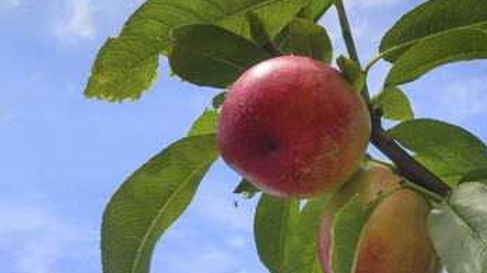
Given 13 in, is the brown branch at <441, 188> nearer the camera than that?
no
When you look at this photo, can you tell me which of the two, point <458, 269> or point <207, 69>, is positioned farther away from the camera that took it? Tell me briefly.
Point <207, 69> is further away.
In this picture, how far from the camera is the ripe fruit at <293, 128>? Tell me briefly.
16.5 in from the camera.
Depth estimate for the green leaf at <146, 228>, please. Tell me briefly.
Somewhere near 18.2 in.
Checking: how far is point <409, 65> from my camera right now? Tell me briefly.
Looks like 17.7 in.
What's the depth to point <301, 72>? Tell me briefly.
About 16.7 in.
distance the brown branch at <441, 188> and the green leaf at <146, 228>
Tell me briefly.
approx 5.2 in
